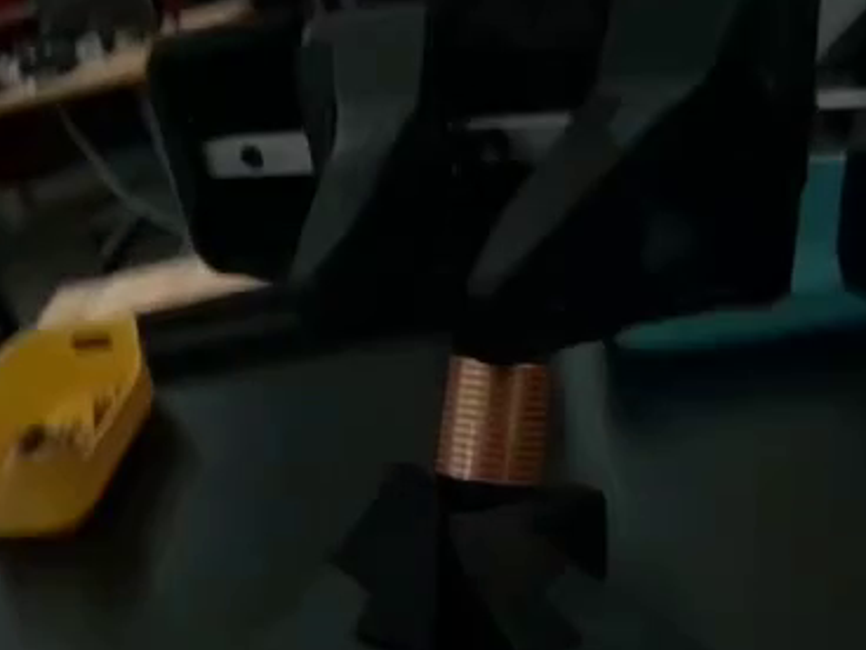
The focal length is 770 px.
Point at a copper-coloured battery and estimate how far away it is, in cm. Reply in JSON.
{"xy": [493, 432], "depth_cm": 10.2}
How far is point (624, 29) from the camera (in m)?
0.121
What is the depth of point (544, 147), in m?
0.152
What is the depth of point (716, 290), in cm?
13.4
